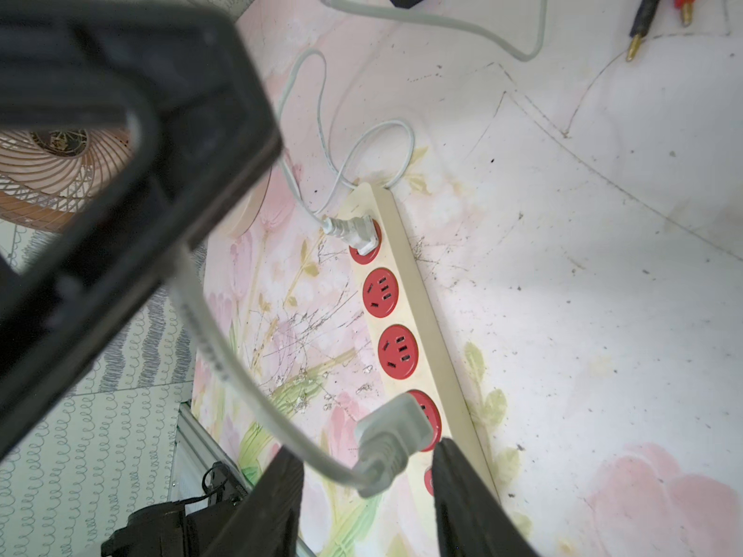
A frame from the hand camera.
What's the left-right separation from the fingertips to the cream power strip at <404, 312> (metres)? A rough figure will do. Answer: Right 0.03 metres.
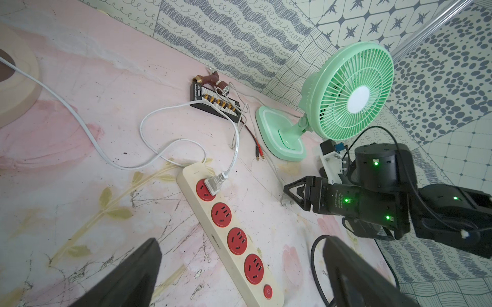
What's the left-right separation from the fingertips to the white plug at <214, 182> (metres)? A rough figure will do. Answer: Left 0.05 metres.
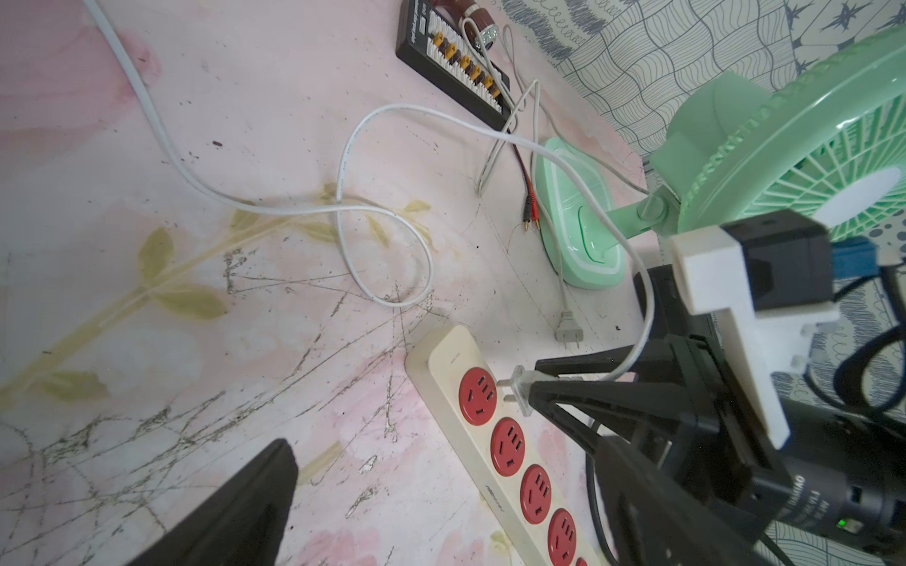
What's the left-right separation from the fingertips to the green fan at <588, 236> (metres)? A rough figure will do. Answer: Right 0.19 metres.
